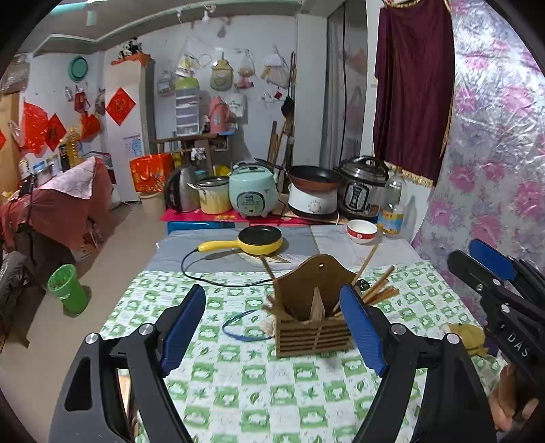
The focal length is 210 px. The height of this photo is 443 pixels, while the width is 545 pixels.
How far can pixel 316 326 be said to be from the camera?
30.1 cm

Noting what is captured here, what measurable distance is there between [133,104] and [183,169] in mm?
1578

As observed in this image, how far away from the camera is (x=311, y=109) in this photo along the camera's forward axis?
6.152ft

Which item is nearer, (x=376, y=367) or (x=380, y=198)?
(x=376, y=367)

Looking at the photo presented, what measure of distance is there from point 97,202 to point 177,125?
41.34 inches

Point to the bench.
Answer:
(273, 375)

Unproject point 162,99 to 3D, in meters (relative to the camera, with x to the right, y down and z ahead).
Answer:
(-1.262, -1.504, 1.781)

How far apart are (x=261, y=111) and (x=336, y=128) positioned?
84.0 cm

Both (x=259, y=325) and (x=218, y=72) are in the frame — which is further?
(x=218, y=72)

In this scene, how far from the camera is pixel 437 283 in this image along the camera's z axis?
1.612 ft

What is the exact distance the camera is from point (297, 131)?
6.598 ft

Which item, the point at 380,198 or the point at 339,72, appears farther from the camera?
the point at 339,72

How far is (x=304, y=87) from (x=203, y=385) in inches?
91.04

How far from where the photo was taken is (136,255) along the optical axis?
4.412 feet

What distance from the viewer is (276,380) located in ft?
0.986

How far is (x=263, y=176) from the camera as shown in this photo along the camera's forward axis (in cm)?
83.7

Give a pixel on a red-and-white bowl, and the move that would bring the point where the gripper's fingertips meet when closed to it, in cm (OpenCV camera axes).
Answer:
[361,231], offset (32.4, -3.6, 59.5)

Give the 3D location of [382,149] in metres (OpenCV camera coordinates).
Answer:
(0.564, -0.426, 0.919)

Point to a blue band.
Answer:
[244,325]

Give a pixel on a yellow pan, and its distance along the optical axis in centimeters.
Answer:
[260, 238], 69.6 centimeters

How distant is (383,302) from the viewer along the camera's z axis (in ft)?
1.516
